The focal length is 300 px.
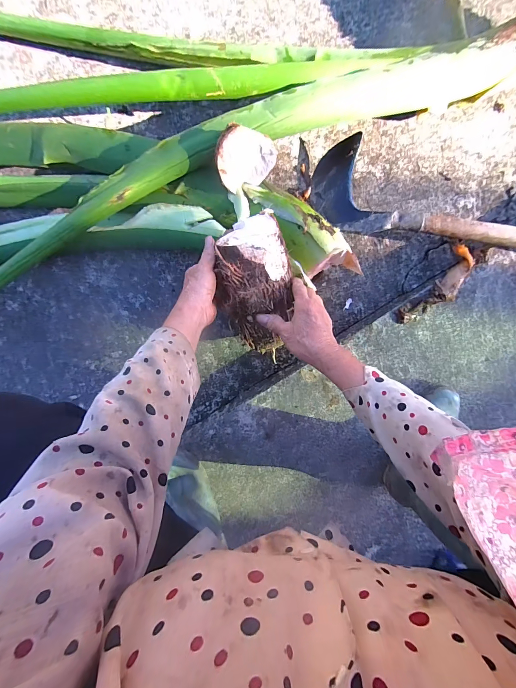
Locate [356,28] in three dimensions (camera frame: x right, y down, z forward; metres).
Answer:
(0.166, -0.530, 0.498)

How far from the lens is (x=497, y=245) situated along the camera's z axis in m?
0.489

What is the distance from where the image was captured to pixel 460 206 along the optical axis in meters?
0.526

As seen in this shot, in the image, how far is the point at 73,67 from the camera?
50.7cm

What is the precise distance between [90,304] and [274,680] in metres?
0.579

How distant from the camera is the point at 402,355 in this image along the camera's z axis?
0.528m

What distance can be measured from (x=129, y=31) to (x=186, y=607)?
75.9 cm

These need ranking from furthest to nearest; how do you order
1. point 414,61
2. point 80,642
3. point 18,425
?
point 414,61, point 18,425, point 80,642

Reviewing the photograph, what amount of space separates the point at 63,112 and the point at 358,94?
0.493m

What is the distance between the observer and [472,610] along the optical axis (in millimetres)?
159

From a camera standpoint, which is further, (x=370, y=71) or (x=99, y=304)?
(x=99, y=304)

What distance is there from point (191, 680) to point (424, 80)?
26.84 inches

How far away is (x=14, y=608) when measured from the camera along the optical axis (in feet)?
0.416

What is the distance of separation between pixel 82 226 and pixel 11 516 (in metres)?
0.435

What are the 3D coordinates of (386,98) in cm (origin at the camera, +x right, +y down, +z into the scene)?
(19.5, -37.5, 45.1)

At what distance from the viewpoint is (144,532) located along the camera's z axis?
193 mm

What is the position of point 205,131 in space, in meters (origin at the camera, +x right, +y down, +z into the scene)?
(-0.076, -0.308, 0.430)

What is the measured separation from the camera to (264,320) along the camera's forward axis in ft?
1.339

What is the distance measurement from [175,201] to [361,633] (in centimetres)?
53.5

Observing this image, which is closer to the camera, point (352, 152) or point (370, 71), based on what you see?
point (370, 71)

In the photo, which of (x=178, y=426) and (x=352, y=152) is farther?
(x=352, y=152)

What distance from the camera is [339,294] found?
0.551 metres

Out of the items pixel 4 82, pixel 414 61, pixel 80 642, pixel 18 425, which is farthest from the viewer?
pixel 4 82
